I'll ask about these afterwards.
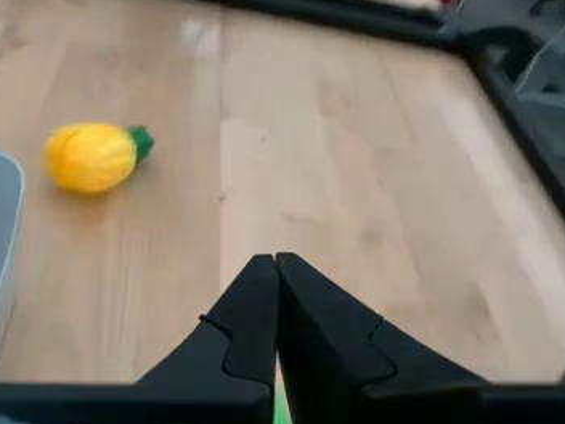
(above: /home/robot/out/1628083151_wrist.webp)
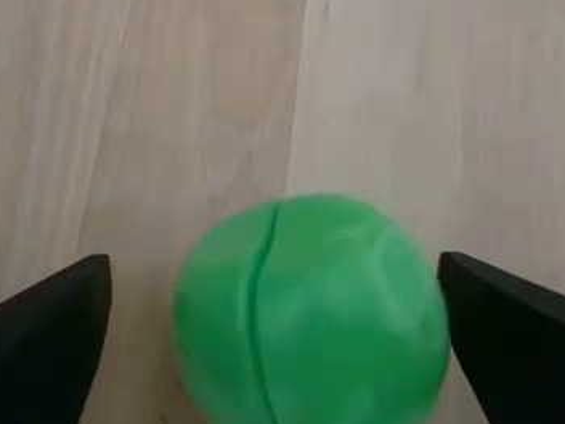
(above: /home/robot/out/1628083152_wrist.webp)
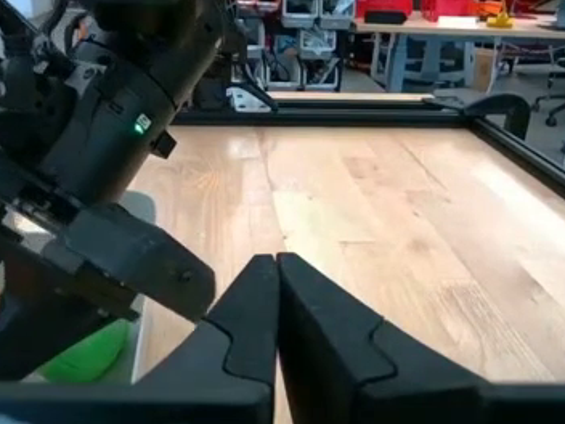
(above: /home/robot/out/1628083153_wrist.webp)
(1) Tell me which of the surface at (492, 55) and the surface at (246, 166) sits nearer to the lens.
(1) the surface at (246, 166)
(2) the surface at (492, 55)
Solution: (1) the surface at (246, 166)
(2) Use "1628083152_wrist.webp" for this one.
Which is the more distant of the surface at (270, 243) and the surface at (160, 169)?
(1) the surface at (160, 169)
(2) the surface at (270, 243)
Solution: (1) the surface at (160, 169)
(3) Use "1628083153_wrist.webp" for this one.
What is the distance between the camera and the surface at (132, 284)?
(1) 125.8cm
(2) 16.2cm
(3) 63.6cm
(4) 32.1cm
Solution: (2) 16.2cm
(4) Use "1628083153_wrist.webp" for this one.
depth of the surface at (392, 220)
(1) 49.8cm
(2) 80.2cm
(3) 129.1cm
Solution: (1) 49.8cm
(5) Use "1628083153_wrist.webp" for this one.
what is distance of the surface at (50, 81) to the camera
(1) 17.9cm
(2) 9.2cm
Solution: (1) 17.9cm
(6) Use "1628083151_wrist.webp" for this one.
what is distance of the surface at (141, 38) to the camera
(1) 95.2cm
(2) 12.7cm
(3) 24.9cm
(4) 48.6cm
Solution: (4) 48.6cm
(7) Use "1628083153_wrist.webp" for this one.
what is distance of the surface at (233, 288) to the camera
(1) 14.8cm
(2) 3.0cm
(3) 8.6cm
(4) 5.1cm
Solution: (3) 8.6cm
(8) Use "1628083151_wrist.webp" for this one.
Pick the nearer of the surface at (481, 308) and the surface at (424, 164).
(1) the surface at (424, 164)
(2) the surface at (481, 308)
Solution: (2) the surface at (481, 308)
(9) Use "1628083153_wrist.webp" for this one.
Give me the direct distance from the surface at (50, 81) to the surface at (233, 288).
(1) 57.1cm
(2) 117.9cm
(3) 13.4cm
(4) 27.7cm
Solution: (3) 13.4cm
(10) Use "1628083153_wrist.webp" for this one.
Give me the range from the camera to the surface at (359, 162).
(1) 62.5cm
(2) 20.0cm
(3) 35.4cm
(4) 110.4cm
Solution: (1) 62.5cm
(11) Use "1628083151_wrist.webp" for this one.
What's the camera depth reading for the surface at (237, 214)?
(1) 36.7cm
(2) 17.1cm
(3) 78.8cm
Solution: (1) 36.7cm
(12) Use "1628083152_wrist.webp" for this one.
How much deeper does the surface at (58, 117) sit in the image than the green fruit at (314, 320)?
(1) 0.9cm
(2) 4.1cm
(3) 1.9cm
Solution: (2) 4.1cm
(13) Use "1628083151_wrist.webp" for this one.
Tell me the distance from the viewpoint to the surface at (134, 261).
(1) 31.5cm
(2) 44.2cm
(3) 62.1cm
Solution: (1) 31.5cm
